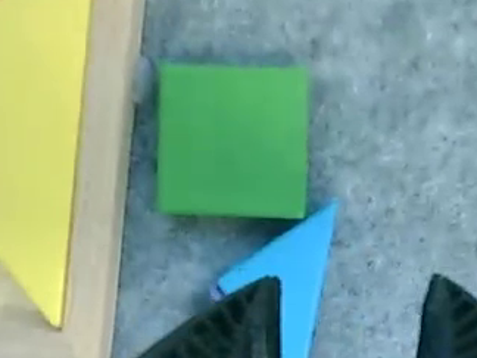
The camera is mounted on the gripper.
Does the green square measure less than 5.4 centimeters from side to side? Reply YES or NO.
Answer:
YES.
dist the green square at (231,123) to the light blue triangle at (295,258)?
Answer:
3.6 centimeters.
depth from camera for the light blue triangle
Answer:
15.9 centimeters.
